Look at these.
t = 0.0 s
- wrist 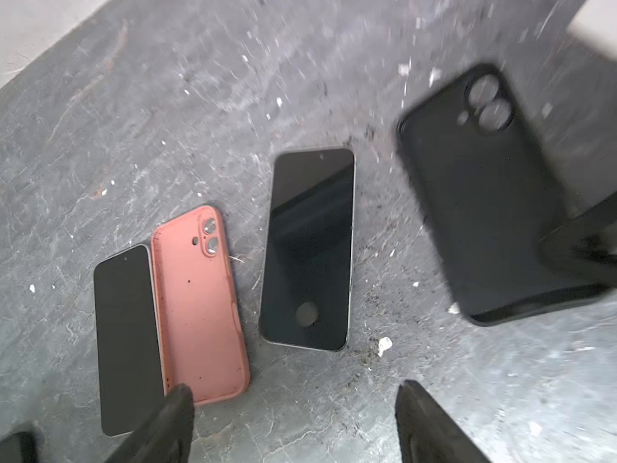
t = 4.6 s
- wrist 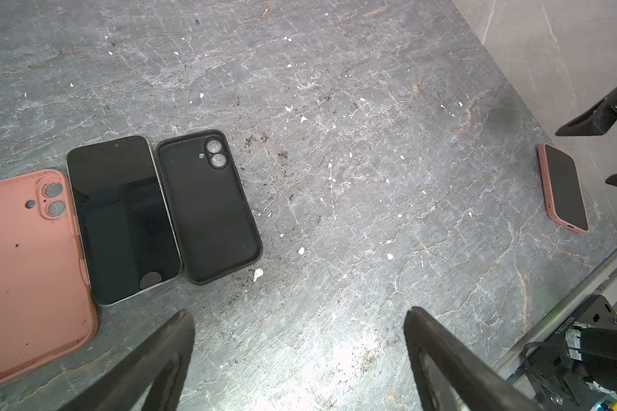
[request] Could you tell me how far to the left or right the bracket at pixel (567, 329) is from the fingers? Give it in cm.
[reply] right 35.3 centimeters
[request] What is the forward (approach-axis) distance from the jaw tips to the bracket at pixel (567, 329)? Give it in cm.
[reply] around 13.1 centimeters
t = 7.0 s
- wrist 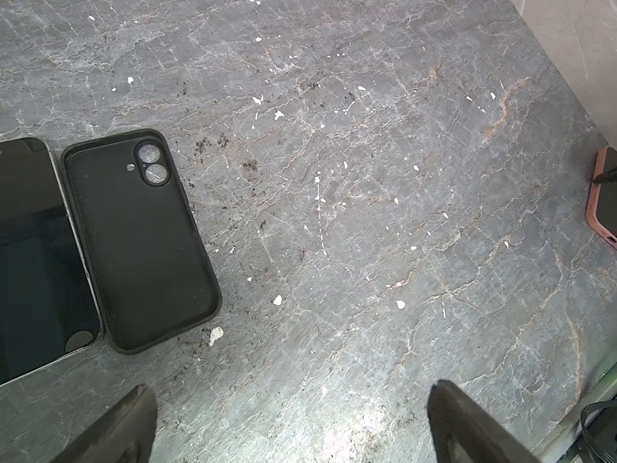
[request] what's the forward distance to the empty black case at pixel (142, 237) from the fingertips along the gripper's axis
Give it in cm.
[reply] around 14.1 centimeters
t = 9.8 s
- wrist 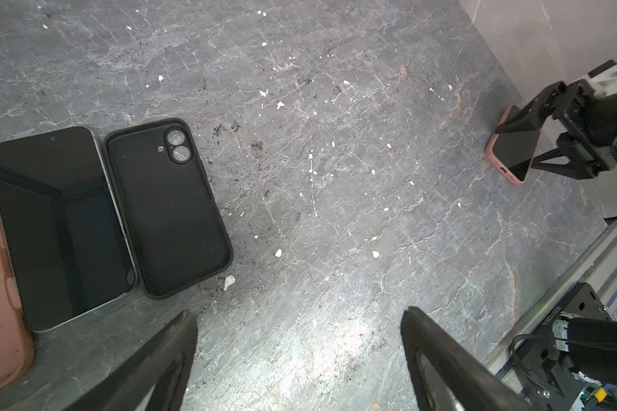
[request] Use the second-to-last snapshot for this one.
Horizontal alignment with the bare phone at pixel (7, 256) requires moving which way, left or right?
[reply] left
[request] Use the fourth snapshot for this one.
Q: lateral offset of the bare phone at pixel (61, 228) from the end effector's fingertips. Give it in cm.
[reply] left 19.1 centimeters
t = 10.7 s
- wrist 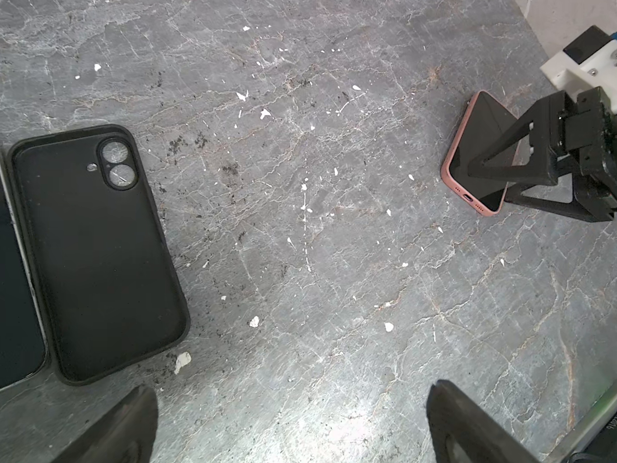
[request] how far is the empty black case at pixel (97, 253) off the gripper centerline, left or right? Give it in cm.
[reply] left 12.7 centimeters
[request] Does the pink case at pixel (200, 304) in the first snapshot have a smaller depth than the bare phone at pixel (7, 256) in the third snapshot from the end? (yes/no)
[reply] no
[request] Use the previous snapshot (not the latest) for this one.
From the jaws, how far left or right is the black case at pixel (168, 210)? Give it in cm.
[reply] left 12.2 centimeters
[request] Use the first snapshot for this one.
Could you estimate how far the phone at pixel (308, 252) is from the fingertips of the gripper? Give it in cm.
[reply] around 15.3 centimeters
